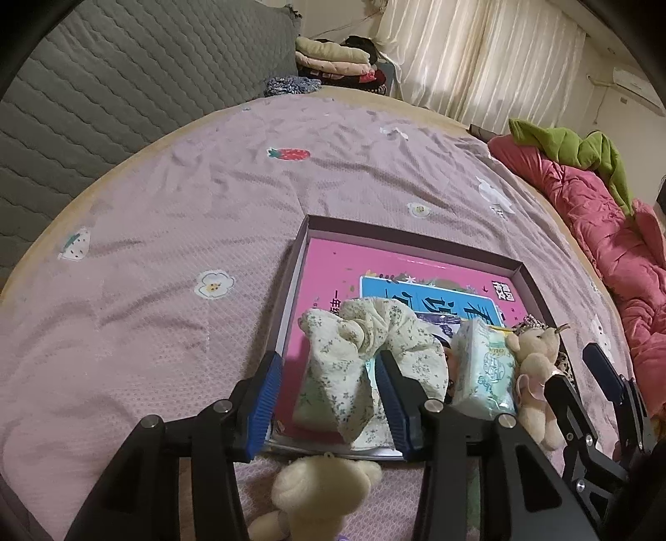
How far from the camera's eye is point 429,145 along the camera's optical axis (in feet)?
1.90

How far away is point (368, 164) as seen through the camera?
1.353 feet

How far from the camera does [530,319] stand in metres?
0.18

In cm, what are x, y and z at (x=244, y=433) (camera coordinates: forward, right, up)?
(6.7, -2.7, -4.4)

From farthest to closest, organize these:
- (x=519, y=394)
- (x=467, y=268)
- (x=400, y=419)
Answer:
(x=467, y=268) > (x=519, y=394) > (x=400, y=419)

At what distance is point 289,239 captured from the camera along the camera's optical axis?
0.904 feet

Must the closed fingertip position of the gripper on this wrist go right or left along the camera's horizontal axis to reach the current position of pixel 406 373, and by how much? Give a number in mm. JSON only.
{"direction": "right", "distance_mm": 46}

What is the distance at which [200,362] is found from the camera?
6.84 inches

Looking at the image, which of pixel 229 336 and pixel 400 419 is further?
pixel 229 336

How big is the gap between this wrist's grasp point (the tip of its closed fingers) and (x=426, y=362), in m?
0.07

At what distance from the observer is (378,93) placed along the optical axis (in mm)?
1369

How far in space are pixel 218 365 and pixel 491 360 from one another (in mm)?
205

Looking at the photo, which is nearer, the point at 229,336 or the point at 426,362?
the point at 426,362

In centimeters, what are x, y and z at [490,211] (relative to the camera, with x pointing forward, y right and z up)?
(39.5, 30.2, 15.0)

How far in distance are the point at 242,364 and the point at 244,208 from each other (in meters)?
0.20

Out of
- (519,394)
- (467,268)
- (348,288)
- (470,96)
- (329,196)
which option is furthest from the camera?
(470,96)

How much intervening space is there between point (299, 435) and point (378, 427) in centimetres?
5.0

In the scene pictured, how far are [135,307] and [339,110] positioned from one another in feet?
2.51

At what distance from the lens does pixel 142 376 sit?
15.1 centimetres

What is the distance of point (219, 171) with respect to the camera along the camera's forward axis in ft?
1.11

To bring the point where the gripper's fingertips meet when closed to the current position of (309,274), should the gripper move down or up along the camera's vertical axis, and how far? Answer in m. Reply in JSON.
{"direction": "up", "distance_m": 0.050}

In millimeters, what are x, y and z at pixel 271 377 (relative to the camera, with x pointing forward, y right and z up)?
(101, -25, -36)

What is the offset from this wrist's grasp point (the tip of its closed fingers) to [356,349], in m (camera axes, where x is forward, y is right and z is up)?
(0.009, 0.015, 0.002)

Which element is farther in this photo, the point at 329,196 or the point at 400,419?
the point at 329,196

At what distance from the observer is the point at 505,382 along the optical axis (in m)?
0.14

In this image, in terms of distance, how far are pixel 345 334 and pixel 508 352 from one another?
13.8 centimetres

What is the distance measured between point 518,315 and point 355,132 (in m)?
0.50
